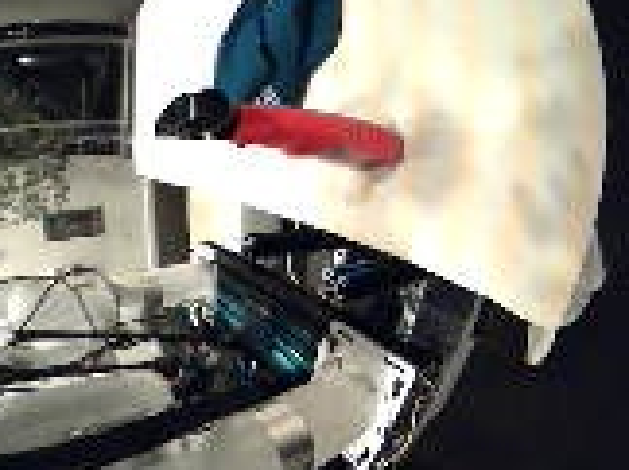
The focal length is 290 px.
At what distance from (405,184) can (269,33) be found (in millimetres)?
307

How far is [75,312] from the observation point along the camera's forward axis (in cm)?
39.9

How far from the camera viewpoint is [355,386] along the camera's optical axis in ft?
1.137

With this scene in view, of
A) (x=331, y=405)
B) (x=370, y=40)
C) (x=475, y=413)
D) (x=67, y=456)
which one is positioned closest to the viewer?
(x=67, y=456)

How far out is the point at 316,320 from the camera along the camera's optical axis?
444 mm

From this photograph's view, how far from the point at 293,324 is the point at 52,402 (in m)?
0.371

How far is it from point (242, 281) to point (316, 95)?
1.211ft

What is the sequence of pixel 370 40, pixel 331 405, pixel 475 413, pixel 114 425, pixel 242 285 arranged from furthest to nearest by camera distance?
pixel 475 413 > pixel 242 285 > pixel 370 40 > pixel 331 405 > pixel 114 425

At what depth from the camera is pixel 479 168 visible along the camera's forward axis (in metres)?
0.323

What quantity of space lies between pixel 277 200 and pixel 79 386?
1.501 feet

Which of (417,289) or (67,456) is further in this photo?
(417,289)

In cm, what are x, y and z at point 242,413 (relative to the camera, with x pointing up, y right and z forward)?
(-18.3, -6.6, 26.5)

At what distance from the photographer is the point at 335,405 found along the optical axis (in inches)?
12.16

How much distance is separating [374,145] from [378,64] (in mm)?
150

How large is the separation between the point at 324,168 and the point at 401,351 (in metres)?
0.293

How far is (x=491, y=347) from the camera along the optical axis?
0.899 metres

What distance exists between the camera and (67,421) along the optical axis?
0.533 feet

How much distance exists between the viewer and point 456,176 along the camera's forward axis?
0.345m

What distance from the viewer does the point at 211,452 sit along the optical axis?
0.208 metres

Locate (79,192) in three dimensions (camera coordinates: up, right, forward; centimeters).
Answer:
(60.5, -258.9, 270.3)

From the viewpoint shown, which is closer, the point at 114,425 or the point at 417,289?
the point at 114,425

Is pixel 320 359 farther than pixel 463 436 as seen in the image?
No

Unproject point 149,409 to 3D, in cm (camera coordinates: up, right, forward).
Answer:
(-16.9, -15.2, 22.4)
